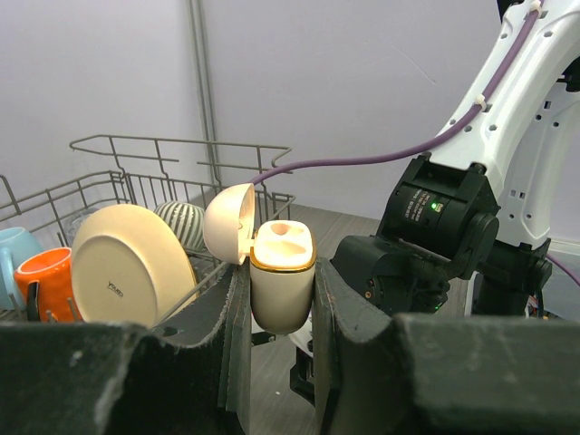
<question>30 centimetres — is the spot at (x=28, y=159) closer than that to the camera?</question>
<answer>Nope</answer>
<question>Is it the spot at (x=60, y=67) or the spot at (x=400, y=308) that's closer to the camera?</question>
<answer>The spot at (x=400, y=308)</answer>
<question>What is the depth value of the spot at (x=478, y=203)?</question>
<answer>About 26.8 centimetres</answer>
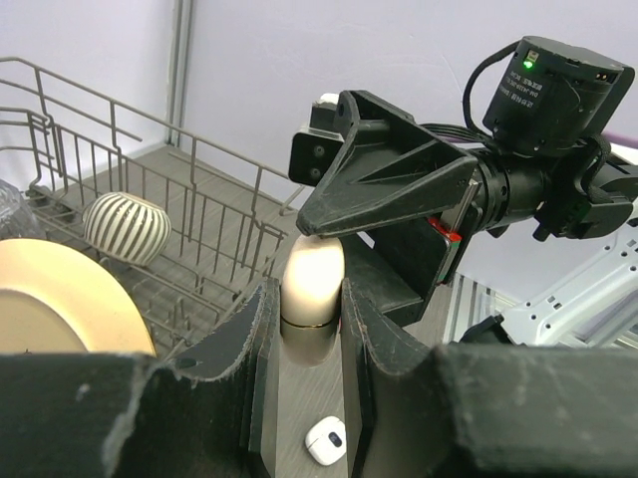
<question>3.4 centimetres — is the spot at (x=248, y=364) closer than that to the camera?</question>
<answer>Nope</answer>
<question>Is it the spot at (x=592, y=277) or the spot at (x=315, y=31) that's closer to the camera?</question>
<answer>The spot at (x=592, y=277)</answer>
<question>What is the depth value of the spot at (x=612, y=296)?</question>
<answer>About 44.1 centimetres</answer>
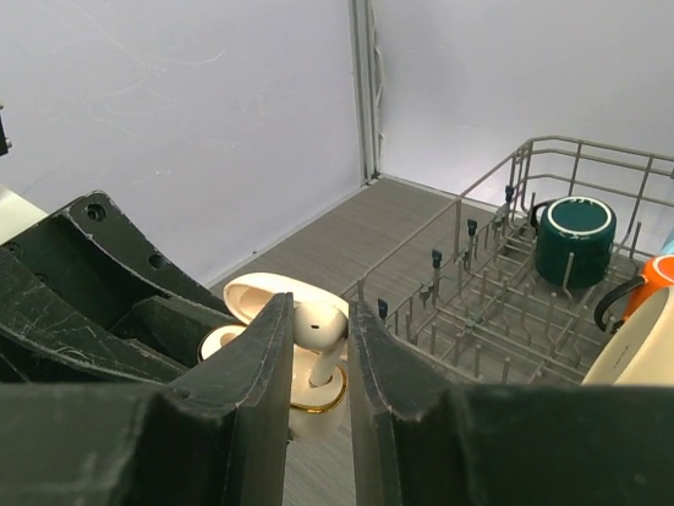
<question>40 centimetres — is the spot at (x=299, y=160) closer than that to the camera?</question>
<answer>Nope</answer>
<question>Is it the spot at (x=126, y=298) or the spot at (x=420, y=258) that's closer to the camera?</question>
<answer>The spot at (x=126, y=298)</answer>
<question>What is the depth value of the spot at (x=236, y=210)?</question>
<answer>About 80.6 centimetres</answer>
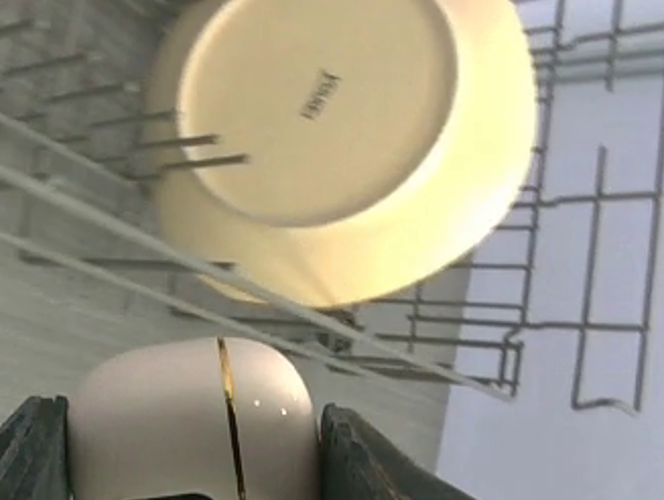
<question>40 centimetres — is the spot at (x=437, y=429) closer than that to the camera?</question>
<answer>Nope</answer>
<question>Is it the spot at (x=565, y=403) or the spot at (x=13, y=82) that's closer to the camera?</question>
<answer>The spot at (x=13, y=82)</answer>
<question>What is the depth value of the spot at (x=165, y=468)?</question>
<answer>About 12.9 centimetres</answer>
